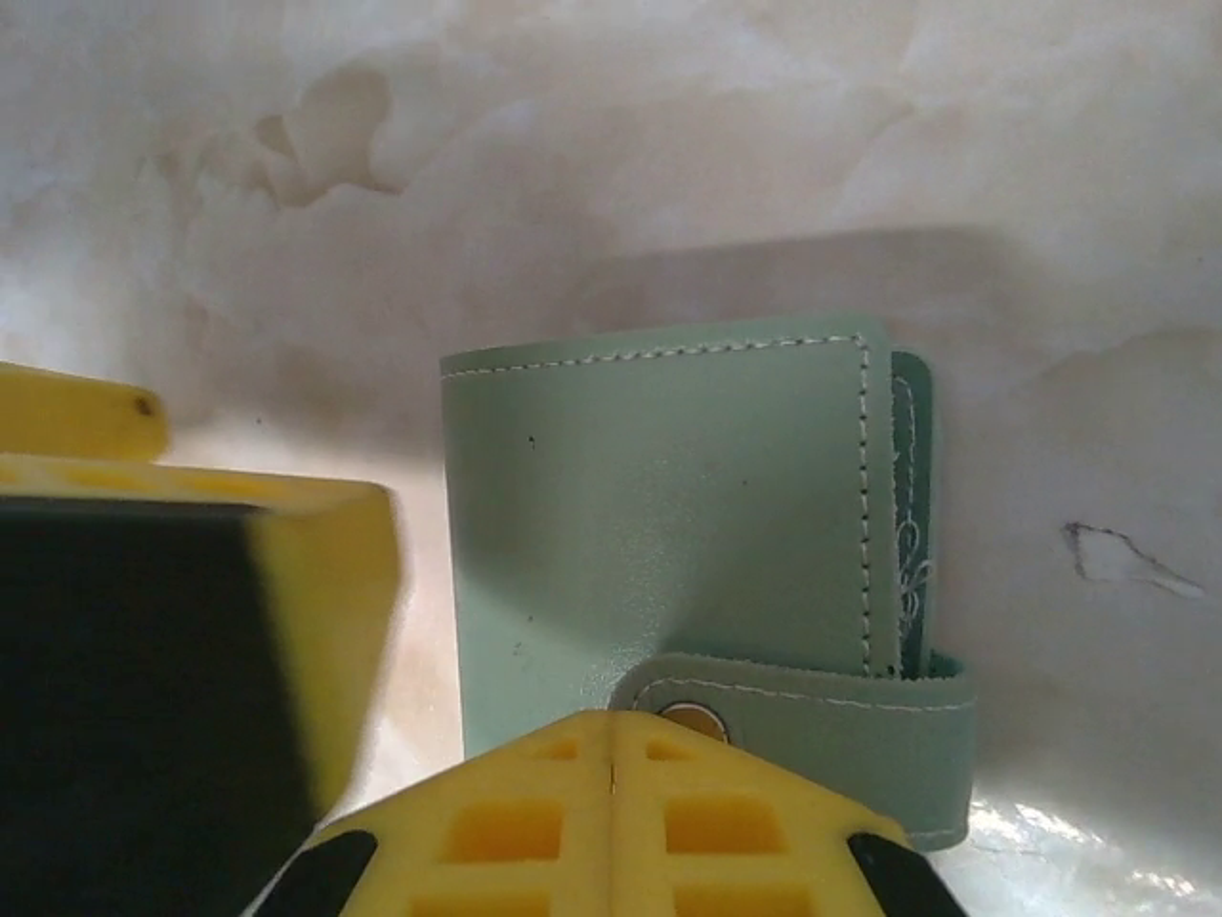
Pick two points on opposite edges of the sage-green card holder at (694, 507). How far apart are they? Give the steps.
Actual size ≈ 6.8 cm
Edges: (459, 611), (934, 578)
Size in pixels = sqrt((934 - 459)^2 + (611 - 578)^2) = 476 px
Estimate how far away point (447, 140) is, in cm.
14.2
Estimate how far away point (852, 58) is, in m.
0.108
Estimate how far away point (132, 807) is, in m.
0.062
